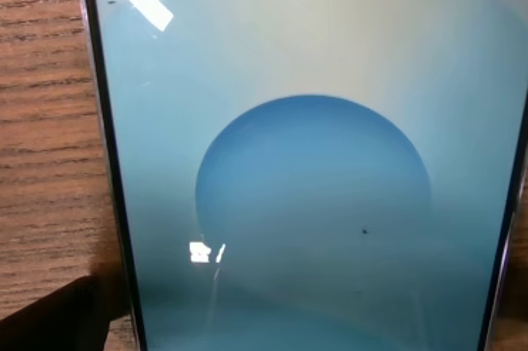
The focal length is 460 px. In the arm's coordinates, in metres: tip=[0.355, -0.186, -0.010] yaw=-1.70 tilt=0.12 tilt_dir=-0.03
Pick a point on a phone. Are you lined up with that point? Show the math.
Phone: pixel (318, 43)
Going straight down, the gripper lands at: (320, 302)
Error right in the picture ≈ 0.000 m
Error up in the picture ≈ 0.052 m
Picture right, in the arm's axes = (cos(yaw), sin(yaw)) = (cos(-1.70), sin(-1.70)) = (-0.129, -0.992)
Picture up, in the arm's axes = (-sin(yaw), cos(yaw)) = (0.992, -0.129)
Move = error right · picture right + error up · picture up = 0.000 · (-0.129, -0.992) + 0.052 · (0.992, -0.129) = (0.052, -0.007) m
Target = tip + move = (0.355, -0.186) + (0.052, -0.007) = (0.407, -0.193) m
Length of the move = √(0.052² + (-0.007)²) = 0.052 m
Lined up (within 0.02 m)? 0.052 ≥ 0.02, so no
